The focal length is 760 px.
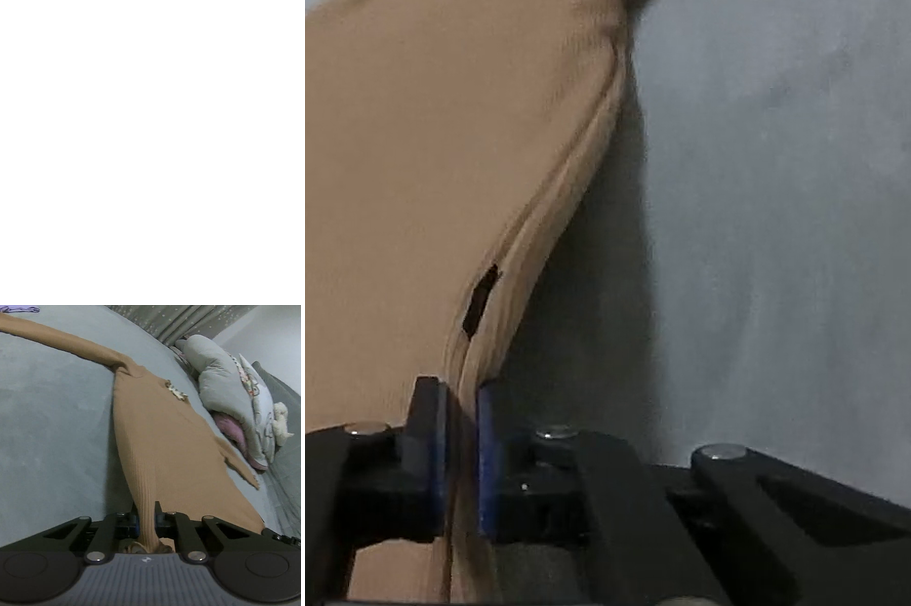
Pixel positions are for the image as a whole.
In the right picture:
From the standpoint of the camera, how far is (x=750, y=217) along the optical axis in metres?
0.244

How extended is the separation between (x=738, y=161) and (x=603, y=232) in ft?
0.177

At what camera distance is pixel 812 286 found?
8.63 inches

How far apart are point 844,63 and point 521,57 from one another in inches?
6.05

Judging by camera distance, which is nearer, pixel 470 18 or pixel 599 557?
pixel 599 557

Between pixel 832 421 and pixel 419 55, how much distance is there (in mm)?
308

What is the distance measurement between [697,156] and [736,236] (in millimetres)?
43

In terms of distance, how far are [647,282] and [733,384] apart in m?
0.052

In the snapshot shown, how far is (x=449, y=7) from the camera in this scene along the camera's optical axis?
0.414 m

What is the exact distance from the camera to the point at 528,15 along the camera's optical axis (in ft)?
1.196

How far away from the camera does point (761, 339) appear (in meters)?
0.218

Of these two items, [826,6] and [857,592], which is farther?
[826,6]

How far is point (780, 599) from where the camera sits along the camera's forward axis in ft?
0.224

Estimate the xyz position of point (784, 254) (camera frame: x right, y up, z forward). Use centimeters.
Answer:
(5.4, 1.4, 23.0)

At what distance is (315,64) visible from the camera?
460mm

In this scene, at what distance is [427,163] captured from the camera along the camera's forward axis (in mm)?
329

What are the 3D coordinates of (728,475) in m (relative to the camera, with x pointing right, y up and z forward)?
(0.015, -0.021, 0.091)

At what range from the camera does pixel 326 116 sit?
40.8 centimetres

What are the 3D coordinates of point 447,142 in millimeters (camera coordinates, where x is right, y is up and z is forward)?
(-71, 72, 330)

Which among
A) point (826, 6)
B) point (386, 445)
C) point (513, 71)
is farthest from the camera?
point (513, 71)

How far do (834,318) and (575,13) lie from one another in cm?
20.7

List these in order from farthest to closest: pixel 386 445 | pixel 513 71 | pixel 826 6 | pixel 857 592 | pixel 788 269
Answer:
pixel 513 71, pixel 826 6, pixel 788 269, pixel 386 445, pixel 857 592

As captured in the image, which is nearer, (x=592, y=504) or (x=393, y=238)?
(x=592, y=504)
